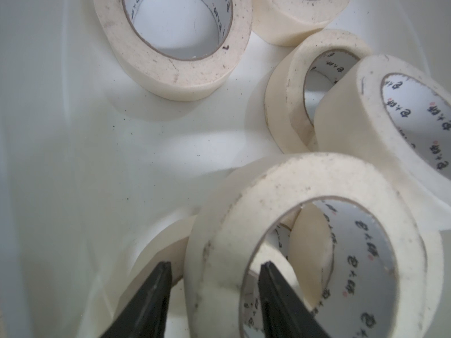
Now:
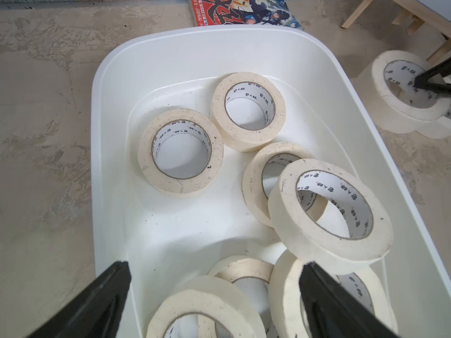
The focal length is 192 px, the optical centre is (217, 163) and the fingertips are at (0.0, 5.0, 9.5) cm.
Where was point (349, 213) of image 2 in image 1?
[426, 150]
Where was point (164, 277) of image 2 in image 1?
[141, 210]
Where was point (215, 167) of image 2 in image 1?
[235, 50]
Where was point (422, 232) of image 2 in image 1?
out of view
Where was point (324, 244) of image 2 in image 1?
[434, 188]
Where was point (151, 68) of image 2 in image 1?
out of view
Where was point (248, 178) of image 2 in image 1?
[282, 81]
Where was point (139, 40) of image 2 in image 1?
out of view
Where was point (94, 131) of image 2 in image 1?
out of view
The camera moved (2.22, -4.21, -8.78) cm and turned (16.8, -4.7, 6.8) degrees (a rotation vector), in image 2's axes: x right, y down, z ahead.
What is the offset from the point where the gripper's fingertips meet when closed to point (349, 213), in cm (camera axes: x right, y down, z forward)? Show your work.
Match in image 1: (426, 150)
Lens distortion: small
Corrected for the turn = (426, 150) rotated by (-16.8, 4.7, -6.8) degrees = (465, 180)
Disparity in x = 465 − 349 = 116 px
Pixels from centre = 465 − 217 = 248 px
Depth = (focal length × move right − pixels from centre × move ahead) / disparity = (192 × 2.22 − 248 × (-8.78)) / 116 = (426.24 − (-2177.44)) / 116 = 2603.68 / 116 = 22.4 cm
Right of the camera ≈ 15.4 cm
Down from the camera ≈ 5.5 cm
Offset = (right, down, depth) − fingertips = (15.4, 5.5, 22.4) − (0.0, 5.0, 9.5) = (15.4, 0.5, 12.9) cm
Between the fingers? no
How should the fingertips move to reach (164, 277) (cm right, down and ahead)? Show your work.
Match in image 1: (141, 210)
Lens distortion: small
Corrected for the turn = (141, 210) rotated by (-16.8, 4.7, -6.8) degrees = (160, 283)
Disparity in y = 283 − 277 = 6 px, too small to triangulate
Depth ≈ 23.6 cm
Right of the camera ≈ -6.6 cm
Down from the camera ≈ 13.1 cm
Offset = (right, down, depth) − fingertips = (-6.6, 13.1, 23.6) − (0.0, 5.0, 9.5) = (-6.6, 8.1, 14.1) cm
Between the fingers? no
